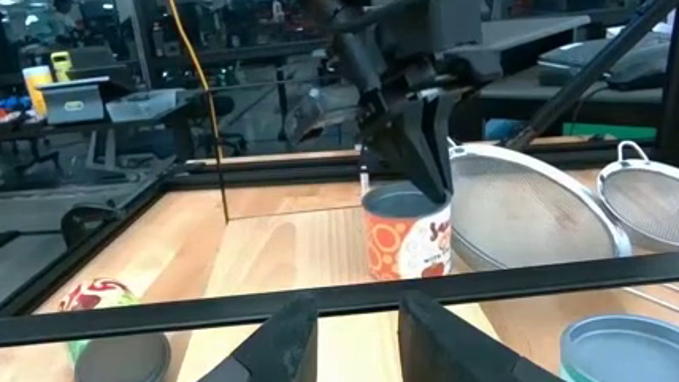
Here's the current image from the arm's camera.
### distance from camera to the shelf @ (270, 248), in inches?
20.9 inches

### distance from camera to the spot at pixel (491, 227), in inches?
19.7 inches

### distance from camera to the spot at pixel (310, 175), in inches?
29.9 inches

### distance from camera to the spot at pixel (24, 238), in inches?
106.4 inches

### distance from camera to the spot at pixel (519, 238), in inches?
19.8 inches

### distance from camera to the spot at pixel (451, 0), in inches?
14.0 inches

